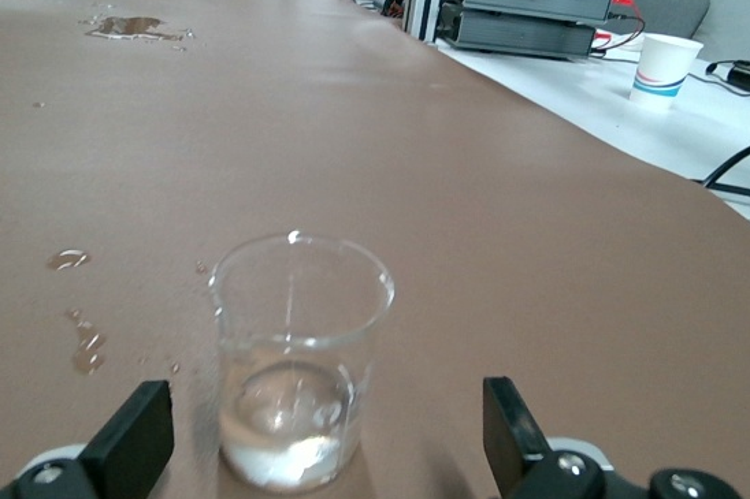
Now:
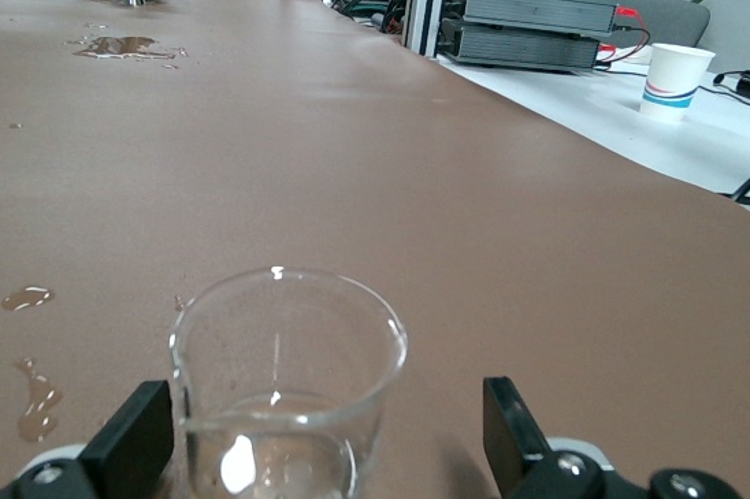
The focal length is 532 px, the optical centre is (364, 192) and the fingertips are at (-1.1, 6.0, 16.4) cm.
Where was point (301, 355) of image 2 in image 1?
[308, 312]
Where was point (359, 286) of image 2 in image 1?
[358, 249]
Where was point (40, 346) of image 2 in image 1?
[83, 299]
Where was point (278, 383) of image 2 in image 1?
[290, 328]
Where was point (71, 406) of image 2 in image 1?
[115, 347]
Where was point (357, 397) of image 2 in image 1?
[353, 330]
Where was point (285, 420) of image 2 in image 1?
[297, 344]
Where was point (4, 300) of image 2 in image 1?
[48, 261]
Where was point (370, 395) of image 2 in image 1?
[363, 328]
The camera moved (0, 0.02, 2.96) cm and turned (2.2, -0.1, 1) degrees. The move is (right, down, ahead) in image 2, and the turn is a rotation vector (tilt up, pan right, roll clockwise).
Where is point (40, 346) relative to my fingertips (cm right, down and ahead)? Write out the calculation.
Same point in image 1: (83, 299)
Lens distortion: small
With the camera's turn undone = (83, 299) rotated by (-2.2, 0.1, -1) degrees = (84, 325)
Parallax in x = 84 - 40 = 44 px
Pixels from centre = 84 - 364 = -280 px
Depth = (focal length · move right - pixels from centre · move ahead) / parallax = (532 · 0 - (-280) · 2.96) / 44 = (0 - (-828.8)) / 44 = 828.8 / 44 = 18.8 cm
Right of the camera ≈ -11.6 cm
Down from the camera ≈ 5.5 cm
Offset = (right, down, depth) - fingertips = (-11.6, 5.5, 18.8) - (-1.1, 6.0, 16.4) = (-10.5, -0.5, 2.4) cm
Between the fingers? no
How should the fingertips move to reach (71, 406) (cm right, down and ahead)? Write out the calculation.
Same point in image 1: (115, 347)
Lens distortion: small
With the camera's turn undone = (115, 347) rotated by (-2.2, 0.1, -1) degrees = (116, 374)
Parallax in x = 116 - 71 = 45 px
Pixels from centre = 116 - 364 = -248 px
Depth = (focal length · move right - pixels from centre · move ahead) / parallax = (532 · 0 - (-248) · 2.96) / 45 = (0 - (-734.08)) / 45 = 734.08 / 45 = 16.3 cm
Right of the camera ≈ -9.1 cm
Down from the camera ≈ 6.7 cm
Offset = (right, down, depth) - fingertips = (-9.1, 6.7, 16.3) - (-1.1, 6.0, 16.4) = (-8.0, 0.7, -0.1) cm
Between the fingers? no
